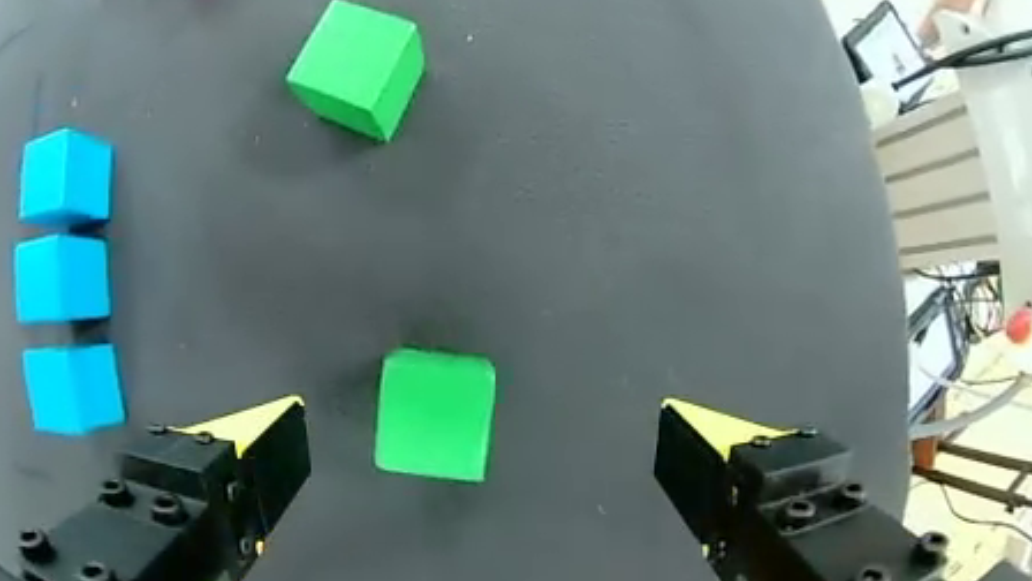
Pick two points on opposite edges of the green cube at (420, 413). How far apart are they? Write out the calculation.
Real size ~ 3.1 cm
Opposite edges: (375, 409), (495, 421)
Size in pixels = sqrt((495 - 375)**2 + (421 - 409)**2) = 121 px
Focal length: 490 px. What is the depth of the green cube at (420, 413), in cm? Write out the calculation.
Depth = focal length * real size / size in pixels = 490 * 3.1 / 121 = 12.6 cm
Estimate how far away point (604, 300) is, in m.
0.15
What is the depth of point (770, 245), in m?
0.15
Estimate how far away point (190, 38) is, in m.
0.16
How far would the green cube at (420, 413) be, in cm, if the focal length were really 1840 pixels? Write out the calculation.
Depth = focal length * real size / size in pixels = 1840 * 3.1 / 121 = 47.1 cm
